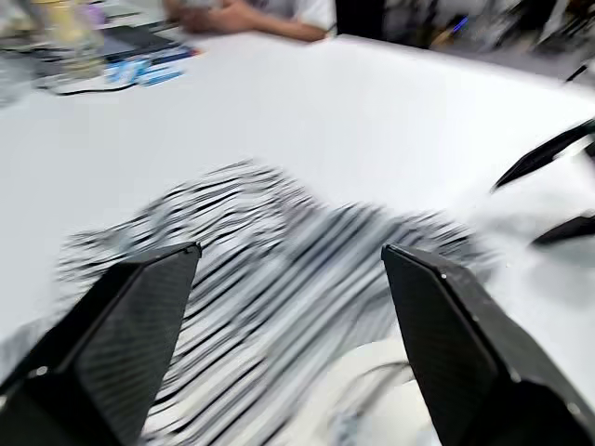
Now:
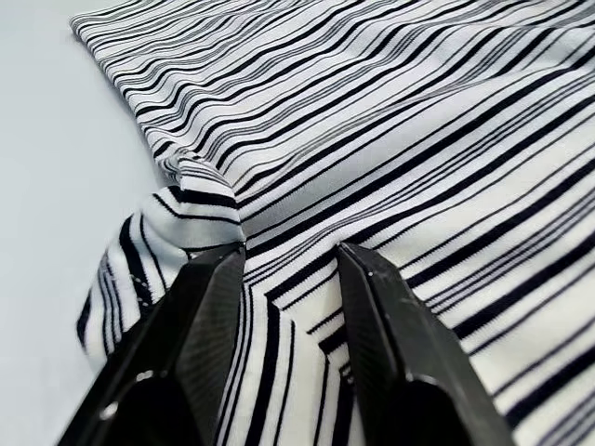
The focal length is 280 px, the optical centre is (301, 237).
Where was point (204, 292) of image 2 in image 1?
on the gripper
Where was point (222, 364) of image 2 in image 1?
on the gripper
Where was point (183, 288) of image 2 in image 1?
on the gripper
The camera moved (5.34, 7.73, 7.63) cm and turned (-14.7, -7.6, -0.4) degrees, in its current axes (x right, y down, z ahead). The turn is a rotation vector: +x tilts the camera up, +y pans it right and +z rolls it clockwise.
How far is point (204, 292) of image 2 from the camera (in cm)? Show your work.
In image 1: it moves with the camera, so can't triangulate
Depth ≈ 6.5 cm
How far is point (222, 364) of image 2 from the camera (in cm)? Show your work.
In image 1: it moves with the camera, so can't triangulate
Depth ≈ 7.1 cm
